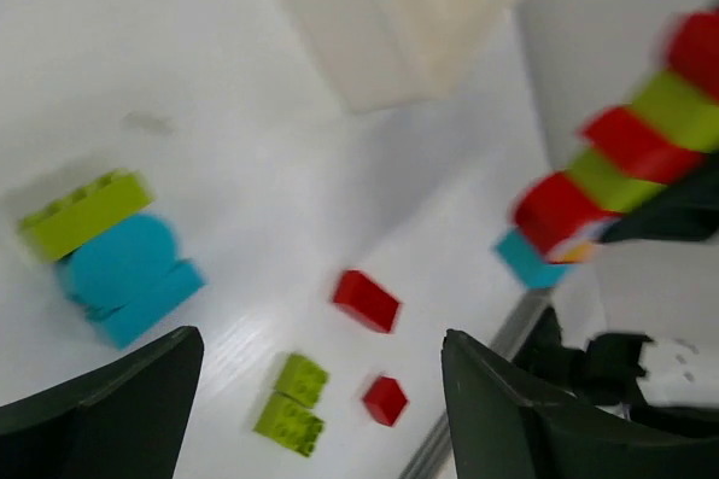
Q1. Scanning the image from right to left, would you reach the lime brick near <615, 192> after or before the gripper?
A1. Before.

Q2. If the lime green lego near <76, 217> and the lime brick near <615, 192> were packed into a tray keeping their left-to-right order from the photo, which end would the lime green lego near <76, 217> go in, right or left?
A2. Left.

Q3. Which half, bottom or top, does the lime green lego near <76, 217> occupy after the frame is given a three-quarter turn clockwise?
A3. Bottom.

